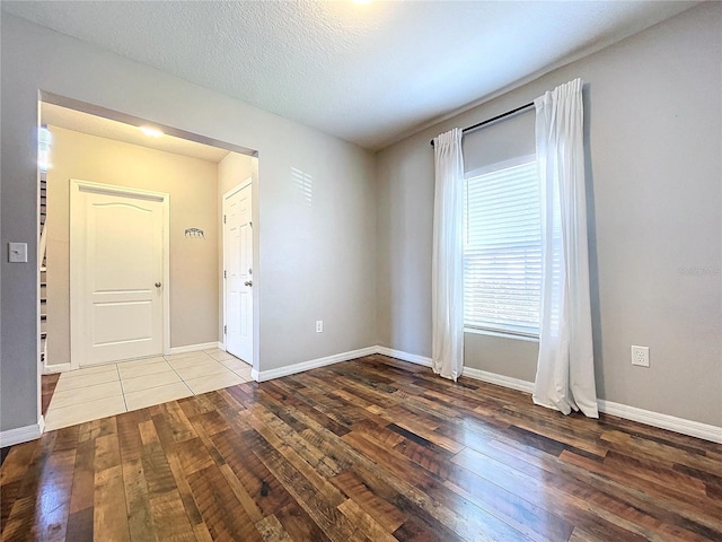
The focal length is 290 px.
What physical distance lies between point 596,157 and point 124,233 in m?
4.91

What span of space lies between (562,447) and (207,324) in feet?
13.9

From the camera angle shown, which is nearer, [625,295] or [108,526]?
[108,526]

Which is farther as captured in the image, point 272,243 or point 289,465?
point 272,243

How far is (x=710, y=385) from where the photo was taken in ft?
5.75

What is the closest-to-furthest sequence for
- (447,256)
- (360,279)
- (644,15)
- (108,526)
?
1. (108,526)
2. (644,15)
3. (447,256)
4. (360,279)

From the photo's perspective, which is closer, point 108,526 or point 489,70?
point 108,526

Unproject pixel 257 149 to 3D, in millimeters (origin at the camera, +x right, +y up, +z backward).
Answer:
(-1011, 1188, -2854)

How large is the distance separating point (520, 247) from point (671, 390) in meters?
1.33

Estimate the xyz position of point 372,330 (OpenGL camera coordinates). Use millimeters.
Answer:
(158, -790, -3889)

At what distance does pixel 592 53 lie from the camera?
2.14 metres

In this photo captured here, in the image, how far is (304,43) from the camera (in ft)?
6.73

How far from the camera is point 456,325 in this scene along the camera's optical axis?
2.87 meters

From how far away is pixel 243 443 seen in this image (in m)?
1.78

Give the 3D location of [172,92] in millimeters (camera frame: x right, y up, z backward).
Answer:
(-1530, 1448, -2359)

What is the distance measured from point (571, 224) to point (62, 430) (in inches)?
149

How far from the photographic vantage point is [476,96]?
2699 millimetres

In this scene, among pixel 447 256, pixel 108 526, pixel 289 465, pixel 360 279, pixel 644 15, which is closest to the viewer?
pixel 108 526

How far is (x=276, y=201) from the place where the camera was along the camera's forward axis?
3008mm

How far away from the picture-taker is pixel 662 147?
190cm

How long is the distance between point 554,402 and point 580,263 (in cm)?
104

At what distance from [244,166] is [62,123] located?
6.00 feet

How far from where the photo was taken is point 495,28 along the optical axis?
1930 mm
